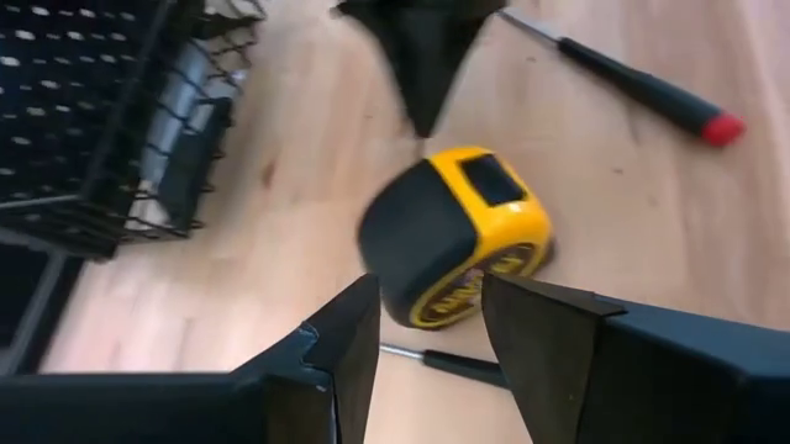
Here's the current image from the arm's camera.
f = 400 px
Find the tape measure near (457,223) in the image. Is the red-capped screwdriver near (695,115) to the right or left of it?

right

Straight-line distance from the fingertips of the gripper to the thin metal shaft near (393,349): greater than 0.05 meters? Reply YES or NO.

YES

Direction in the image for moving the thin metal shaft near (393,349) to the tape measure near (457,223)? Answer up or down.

up

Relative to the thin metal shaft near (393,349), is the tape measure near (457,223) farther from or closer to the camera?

closer

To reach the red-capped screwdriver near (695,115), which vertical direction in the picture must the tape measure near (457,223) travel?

up

